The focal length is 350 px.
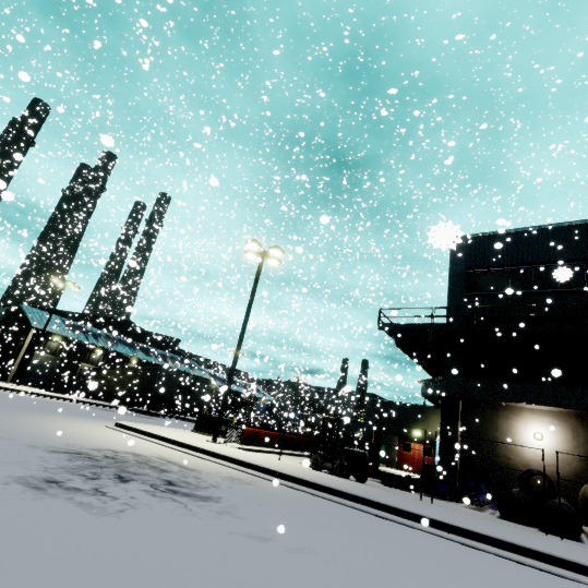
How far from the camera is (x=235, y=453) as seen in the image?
13.3m

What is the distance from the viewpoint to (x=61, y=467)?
6.98 meters

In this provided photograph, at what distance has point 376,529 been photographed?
7.02 meters

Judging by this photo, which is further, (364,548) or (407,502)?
(407,502)

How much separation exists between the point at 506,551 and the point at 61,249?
566 inches

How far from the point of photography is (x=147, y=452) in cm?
1114

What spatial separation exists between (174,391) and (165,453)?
2502 centimetres

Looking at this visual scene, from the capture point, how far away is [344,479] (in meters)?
12.1

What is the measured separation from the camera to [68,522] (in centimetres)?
433

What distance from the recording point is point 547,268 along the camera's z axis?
19163 millimetres

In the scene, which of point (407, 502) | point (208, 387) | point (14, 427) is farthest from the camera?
point (208, 387)

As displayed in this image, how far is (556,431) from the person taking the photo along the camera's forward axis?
52.4ft

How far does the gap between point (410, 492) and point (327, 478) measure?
14.2 feet

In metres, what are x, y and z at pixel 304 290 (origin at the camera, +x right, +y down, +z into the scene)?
(0.29, -0.05, 8.79)

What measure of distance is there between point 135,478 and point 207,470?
10.0 feet

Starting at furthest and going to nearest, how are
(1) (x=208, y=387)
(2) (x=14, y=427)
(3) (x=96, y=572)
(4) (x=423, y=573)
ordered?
(1) (x=208, y=387) > (2) (x=14, y=427) > (4) (x=423, y=573) > (3) (x=96, y=572)

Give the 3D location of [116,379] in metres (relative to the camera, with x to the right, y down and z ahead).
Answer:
(-18.53, 9.03, 37.08)

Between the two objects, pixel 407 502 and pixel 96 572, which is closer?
pixel 96 572

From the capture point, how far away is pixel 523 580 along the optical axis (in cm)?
552

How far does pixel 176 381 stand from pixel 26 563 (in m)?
34.2

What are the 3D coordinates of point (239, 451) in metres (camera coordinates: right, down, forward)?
(-2.24, 6.58, 14.50)

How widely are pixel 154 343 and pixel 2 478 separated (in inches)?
1896

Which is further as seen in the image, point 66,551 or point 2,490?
point 2,490
